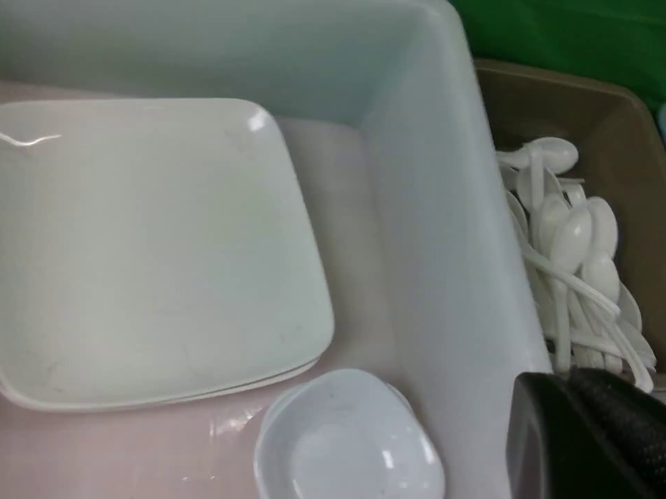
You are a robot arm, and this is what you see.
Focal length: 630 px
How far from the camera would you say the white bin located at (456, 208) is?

Approx. 47 centimeters

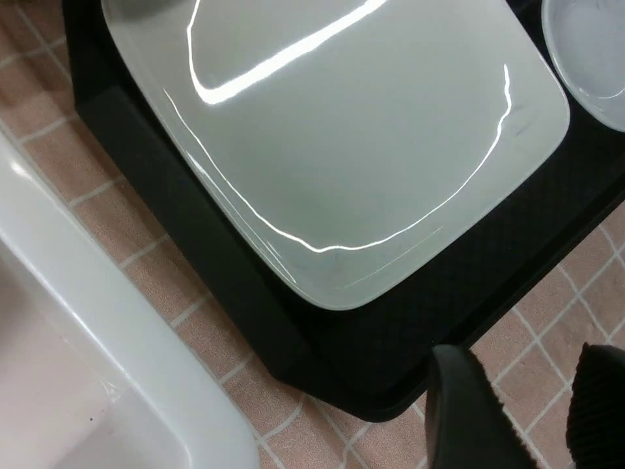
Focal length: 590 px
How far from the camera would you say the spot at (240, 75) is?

Approx. 34 centimeters

